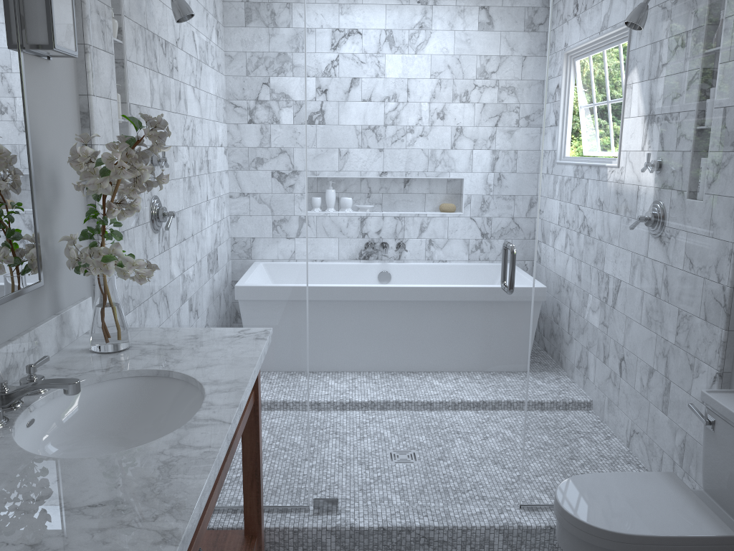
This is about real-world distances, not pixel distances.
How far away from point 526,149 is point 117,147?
545 cm

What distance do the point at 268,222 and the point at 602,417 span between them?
3.57m

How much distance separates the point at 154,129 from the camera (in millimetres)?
1768

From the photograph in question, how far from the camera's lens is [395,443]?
4488mm

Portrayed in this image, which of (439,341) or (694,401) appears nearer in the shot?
(694,401)

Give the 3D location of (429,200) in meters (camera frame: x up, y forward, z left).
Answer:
(0.76, 6.43, -0.63)

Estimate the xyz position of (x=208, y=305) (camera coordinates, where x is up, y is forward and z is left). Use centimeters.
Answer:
(-27, 568, 141)

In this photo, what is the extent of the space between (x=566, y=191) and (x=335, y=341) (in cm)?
262

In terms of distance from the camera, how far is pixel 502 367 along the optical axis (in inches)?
214

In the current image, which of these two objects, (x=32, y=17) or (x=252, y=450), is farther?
(x=252, y=450)

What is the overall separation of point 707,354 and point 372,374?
8.29 ft

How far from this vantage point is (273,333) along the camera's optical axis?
5.47m

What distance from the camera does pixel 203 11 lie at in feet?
21.3

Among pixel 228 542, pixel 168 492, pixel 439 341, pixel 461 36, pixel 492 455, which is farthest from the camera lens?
pixel 461 36

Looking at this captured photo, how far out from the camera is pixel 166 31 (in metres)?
5.84

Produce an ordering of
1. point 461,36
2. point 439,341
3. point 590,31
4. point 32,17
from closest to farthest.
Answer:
1. point 32,17
2. point 439,341
3. point 590,31
4. point 461,36

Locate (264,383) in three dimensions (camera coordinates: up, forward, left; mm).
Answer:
(-896, 5280, 848)

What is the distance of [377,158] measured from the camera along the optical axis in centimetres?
645

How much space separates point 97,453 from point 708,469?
1852 millimetres

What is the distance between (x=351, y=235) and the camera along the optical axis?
246 inches

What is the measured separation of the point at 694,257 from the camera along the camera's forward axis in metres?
4.81

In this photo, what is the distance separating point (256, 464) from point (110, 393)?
0.62 meters

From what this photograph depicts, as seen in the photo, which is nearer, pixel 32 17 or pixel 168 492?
pixel 168 492
